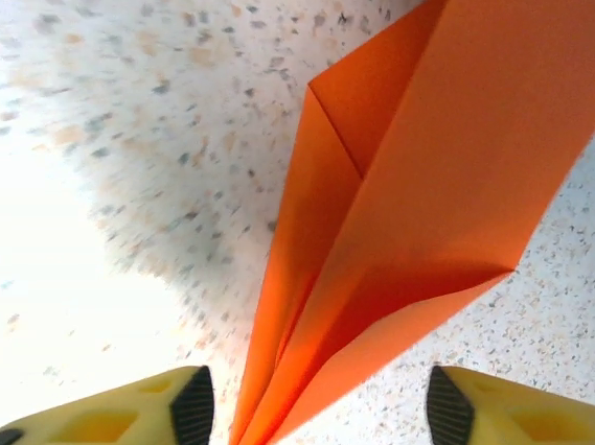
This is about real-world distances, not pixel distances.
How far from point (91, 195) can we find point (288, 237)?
51 mm

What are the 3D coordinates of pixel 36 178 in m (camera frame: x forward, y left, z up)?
(0.097, 0.061, 0.010)

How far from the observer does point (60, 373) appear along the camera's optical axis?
0.119 meters

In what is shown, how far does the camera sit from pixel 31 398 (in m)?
0.119

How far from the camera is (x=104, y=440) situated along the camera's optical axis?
73mm

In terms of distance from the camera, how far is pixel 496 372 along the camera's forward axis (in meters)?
0.177

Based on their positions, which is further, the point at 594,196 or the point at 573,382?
the point at 573,382

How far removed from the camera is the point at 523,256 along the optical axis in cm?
15.2

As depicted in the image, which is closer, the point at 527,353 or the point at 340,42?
the point at 340,42

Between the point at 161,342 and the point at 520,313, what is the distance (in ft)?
0.460

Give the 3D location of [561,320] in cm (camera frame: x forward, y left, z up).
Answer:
(17.5, -11.8, -4.4)

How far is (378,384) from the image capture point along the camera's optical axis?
158mm

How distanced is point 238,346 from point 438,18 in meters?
0.110

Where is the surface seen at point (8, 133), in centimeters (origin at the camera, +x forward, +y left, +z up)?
(9.2, 6.3, 2.0)

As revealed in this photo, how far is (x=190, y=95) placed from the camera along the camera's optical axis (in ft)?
0.324

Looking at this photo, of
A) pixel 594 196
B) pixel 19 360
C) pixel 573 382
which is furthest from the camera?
pixel 573 382

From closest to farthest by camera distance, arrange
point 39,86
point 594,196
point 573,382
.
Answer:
point 39,86 → point 594,196 → point 573,382

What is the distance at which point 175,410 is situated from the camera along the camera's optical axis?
0.073m

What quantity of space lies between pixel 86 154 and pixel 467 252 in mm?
113

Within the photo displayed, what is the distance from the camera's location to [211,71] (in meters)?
0.098

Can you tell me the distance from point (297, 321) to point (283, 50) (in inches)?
2.73

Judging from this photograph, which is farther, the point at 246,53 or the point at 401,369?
the point at 401,369

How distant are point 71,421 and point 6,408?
0.233 feet
